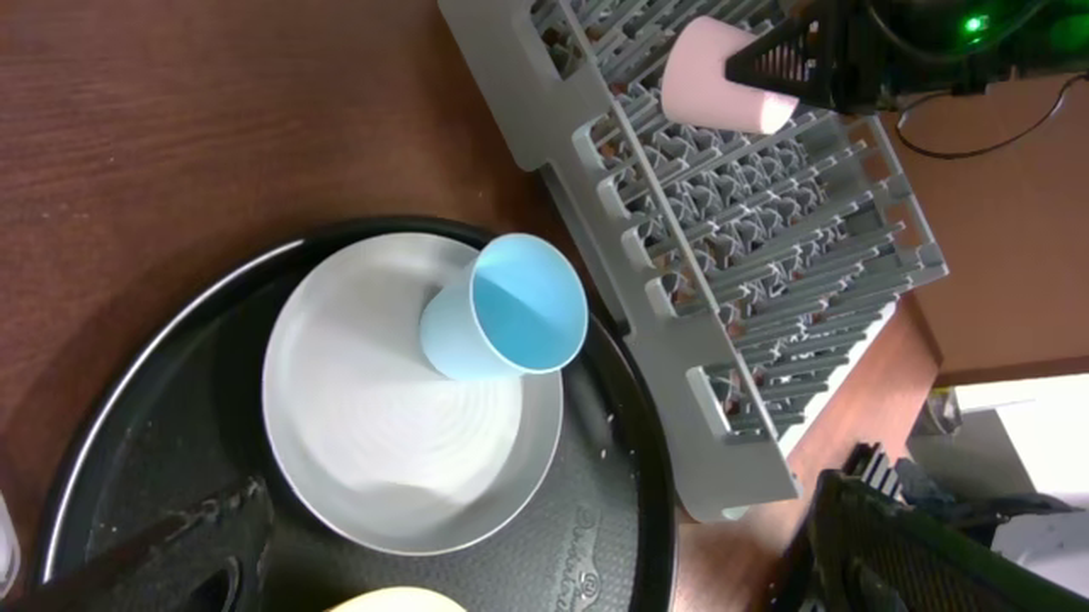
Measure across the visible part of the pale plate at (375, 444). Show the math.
Actual size ≈ 18.2 cm
Edge pixels: (315, 269), (495, 533)
Size in the image = √((495 − 315)² + (533 − 269)²) = 320 px
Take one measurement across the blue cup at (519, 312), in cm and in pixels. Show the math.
Actual size ≈ 10.3 cm
Edge pixels: (451, 378), (570, 263)
Size in the image = √((570 − 451)² + (378 − 263)²) = 165 px
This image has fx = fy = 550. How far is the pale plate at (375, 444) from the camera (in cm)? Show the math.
Distance from the camera = focal length × actual size ÷ size in the image = 550 × 18.2 ÷ 320 = 31.3 cm
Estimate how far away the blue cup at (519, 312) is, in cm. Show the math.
Distance from the camera = focal length × actual size ÷ size in the image = 550 × 10.3 ÷ 165 = 34.3 cm
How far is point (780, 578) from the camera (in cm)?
49.4
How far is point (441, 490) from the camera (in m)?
0.329
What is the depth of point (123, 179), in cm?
28.2
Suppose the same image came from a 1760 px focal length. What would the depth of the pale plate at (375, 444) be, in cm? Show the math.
Distance from the camera = focal length × actual size ÷ size in the image = 1760 × 18.2 ÷ 320 = 100.1 cm
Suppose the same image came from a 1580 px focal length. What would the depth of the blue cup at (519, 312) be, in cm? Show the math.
Distance from the camera = focal length × actual size ÷ size in the image = 1580 × 10.3 ÷ 165 = 98.6 cm
